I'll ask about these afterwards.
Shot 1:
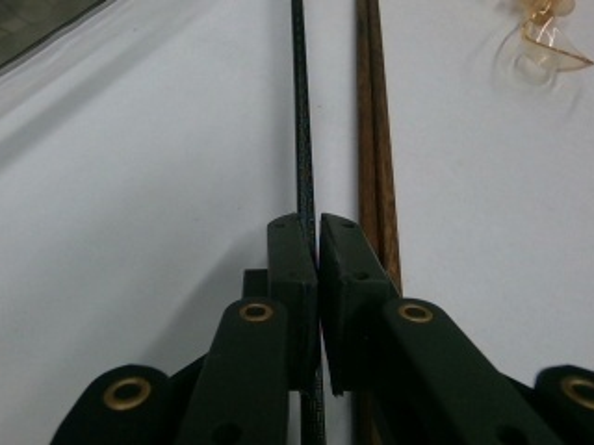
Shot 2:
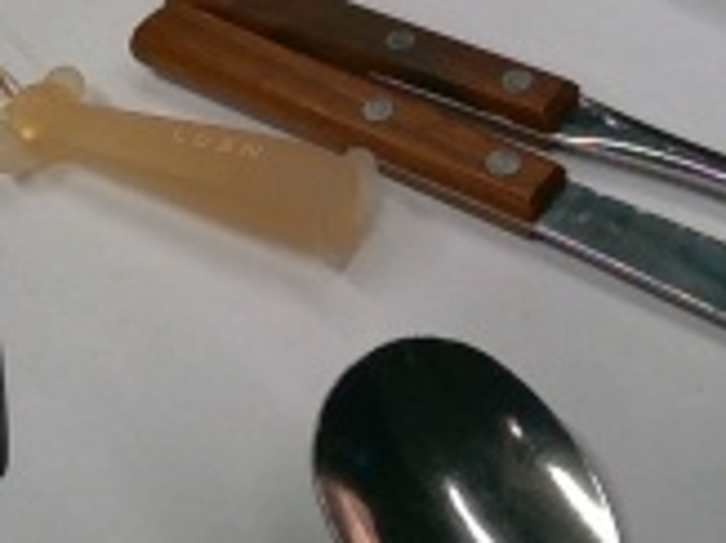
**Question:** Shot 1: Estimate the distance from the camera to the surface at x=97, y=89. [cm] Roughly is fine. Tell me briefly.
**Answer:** About 14 cm from the camera.

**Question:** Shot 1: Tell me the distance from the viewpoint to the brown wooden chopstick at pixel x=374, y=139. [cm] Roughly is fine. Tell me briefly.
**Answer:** Somewhere near 15 cm.

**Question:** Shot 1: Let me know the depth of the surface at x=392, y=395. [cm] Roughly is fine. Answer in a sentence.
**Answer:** It's about 7 cm away.

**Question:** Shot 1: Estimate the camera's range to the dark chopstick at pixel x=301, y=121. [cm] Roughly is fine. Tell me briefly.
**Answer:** Somewhere near 15 cm.

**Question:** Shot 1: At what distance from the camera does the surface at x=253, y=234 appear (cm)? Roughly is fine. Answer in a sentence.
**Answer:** The camera is 13 cm from the surface at x=253, y=234.

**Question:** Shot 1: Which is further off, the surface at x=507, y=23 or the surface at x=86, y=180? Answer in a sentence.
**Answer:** I'd go with the surface at x=507, y=23.

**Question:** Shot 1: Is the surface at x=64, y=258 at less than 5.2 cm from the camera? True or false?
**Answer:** False

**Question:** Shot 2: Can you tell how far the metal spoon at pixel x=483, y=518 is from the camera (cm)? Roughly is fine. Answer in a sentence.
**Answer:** The camera is 13 cm from the metal spoon at pixel x=483, y=518.

